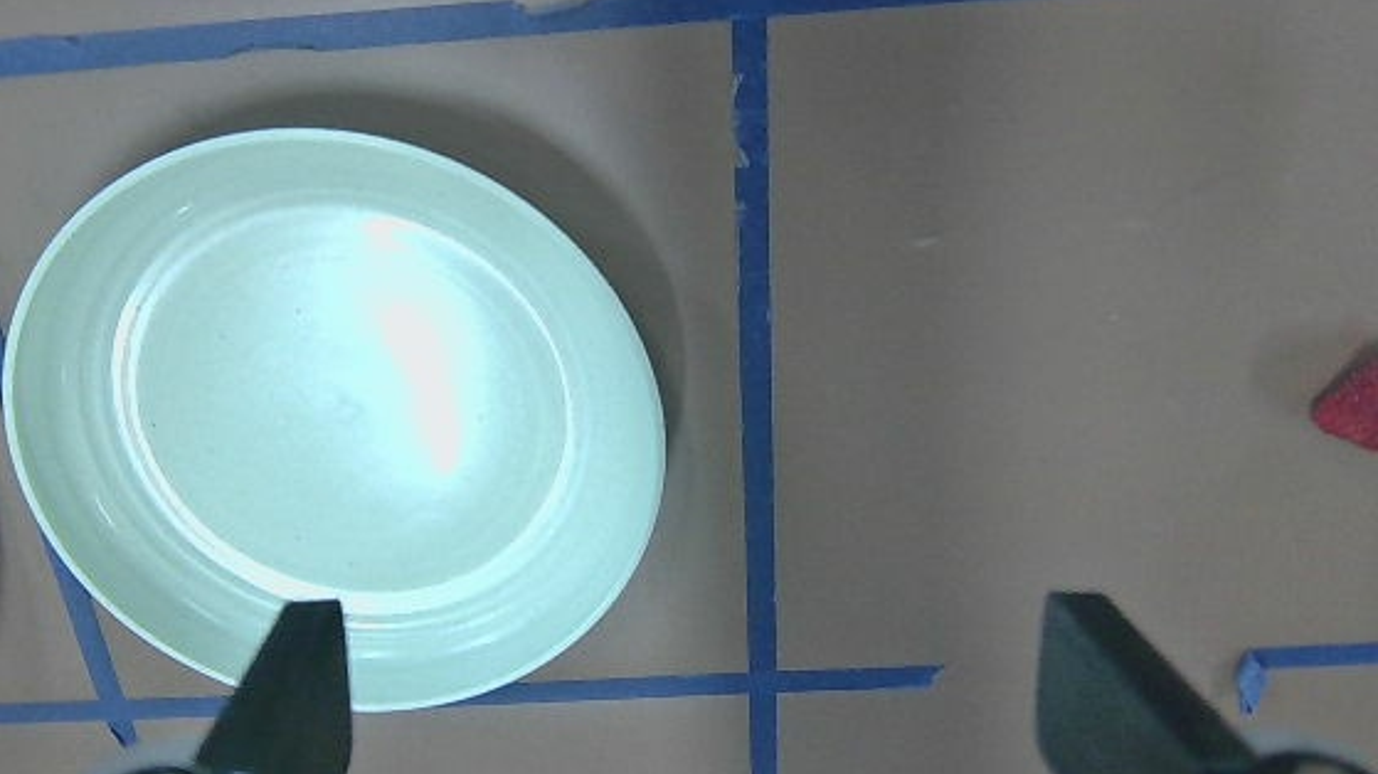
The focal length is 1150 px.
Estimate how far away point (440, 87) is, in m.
0.321
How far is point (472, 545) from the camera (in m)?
0.377
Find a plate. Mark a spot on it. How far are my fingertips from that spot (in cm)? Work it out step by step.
Where the fingertips would meet: at (690, 622), depth: about 15.9 cm
Plate: at (319, 368), depth: about 35.3 cm
Forward = object depth - fingertip depth = 35.3 - 15.9 = 19.4 cm
Right of the fingertips: about -10.0 cm
Down from the fingertips: about -3.1 cm
Straight-line distance = sqrt(forward^2 + right^2 + down^2) = sqrt(19.4^2 + (-10.0)^2 + (-3.1)^2) = 22.0 cm
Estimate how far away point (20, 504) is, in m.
0.385
